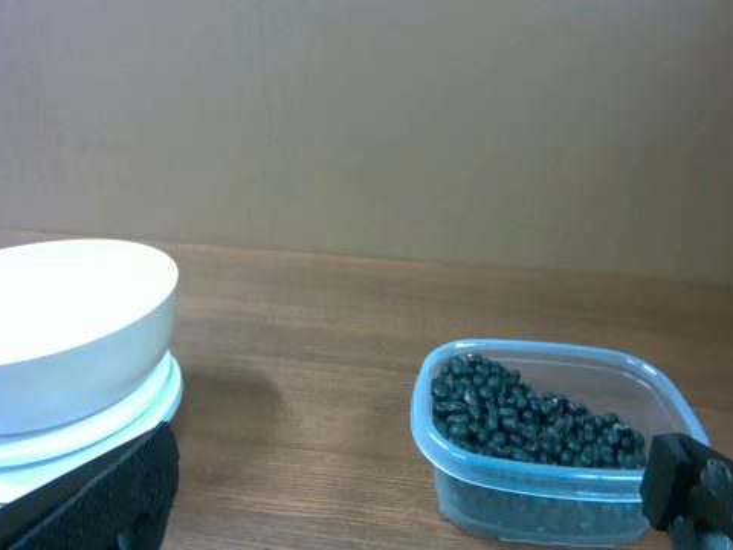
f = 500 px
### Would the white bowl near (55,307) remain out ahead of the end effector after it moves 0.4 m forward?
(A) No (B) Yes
A

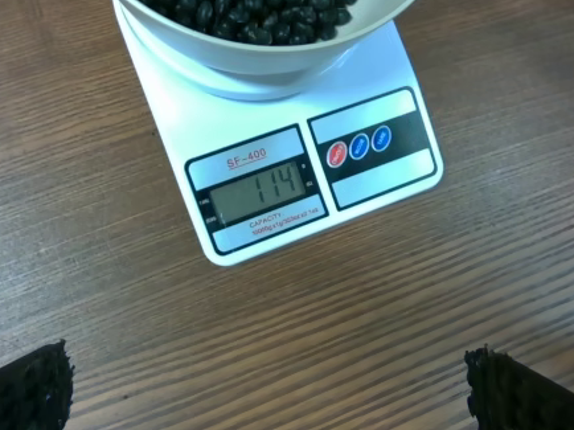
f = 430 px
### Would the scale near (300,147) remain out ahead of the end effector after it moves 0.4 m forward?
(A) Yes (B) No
B

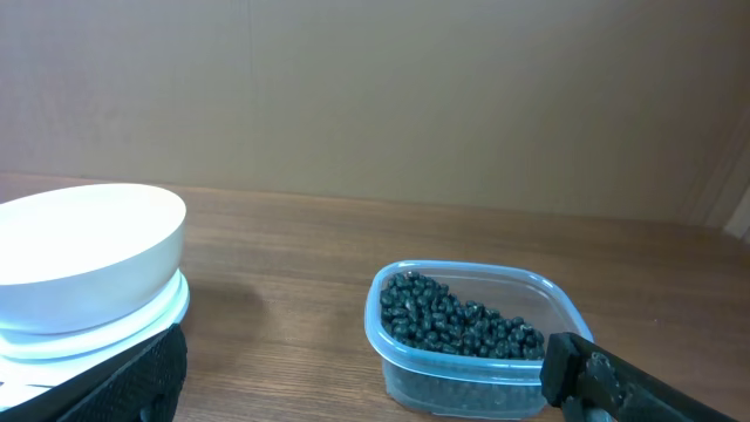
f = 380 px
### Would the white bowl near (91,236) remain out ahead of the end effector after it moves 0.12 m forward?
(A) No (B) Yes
B

